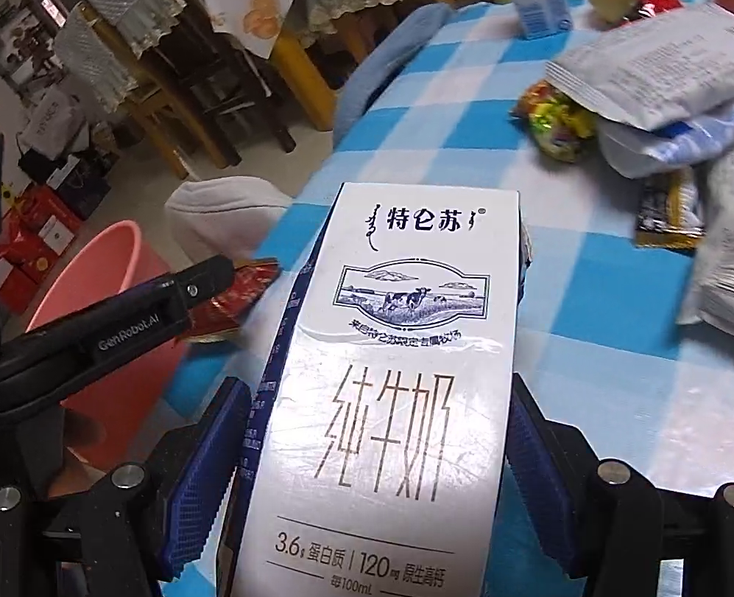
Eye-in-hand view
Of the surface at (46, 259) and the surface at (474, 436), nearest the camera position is the surface at (474, 436).
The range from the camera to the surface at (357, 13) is 144.1 cm.
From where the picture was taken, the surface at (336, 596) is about 8.1 cm away.
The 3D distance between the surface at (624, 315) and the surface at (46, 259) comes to 315.2 cm.
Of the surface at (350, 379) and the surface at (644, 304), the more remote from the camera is the surface at (644, 304).
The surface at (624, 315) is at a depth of 16.2 cm.
